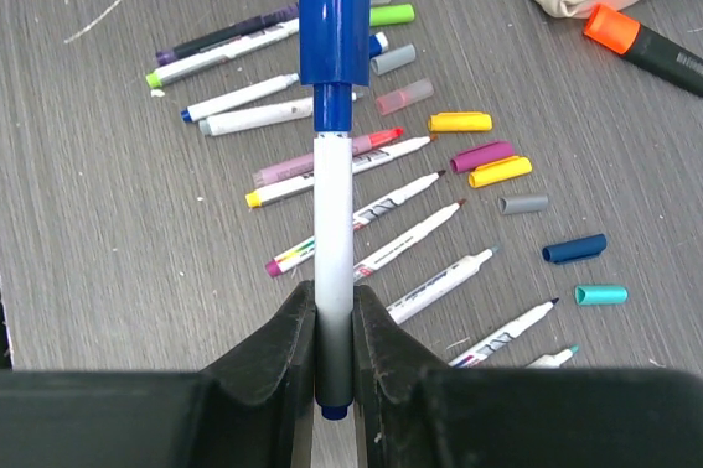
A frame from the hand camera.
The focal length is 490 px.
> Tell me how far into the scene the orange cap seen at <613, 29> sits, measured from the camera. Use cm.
34.9 cm.
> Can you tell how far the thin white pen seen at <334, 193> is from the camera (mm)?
113 mm.
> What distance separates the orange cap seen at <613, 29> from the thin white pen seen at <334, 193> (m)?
0.339 m.
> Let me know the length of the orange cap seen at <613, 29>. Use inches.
1.4 in.
